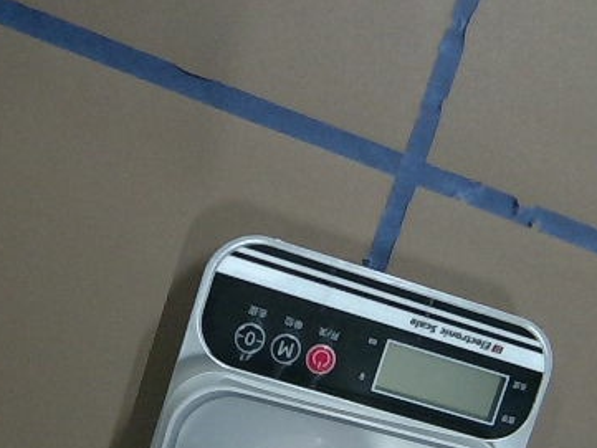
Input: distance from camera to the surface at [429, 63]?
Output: approx. 32.1 centimeters
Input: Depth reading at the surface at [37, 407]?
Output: approx. 29.4 centimeters
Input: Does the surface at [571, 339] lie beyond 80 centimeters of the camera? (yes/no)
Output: no
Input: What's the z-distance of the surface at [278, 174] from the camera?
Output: approx. 31.0 centimeters
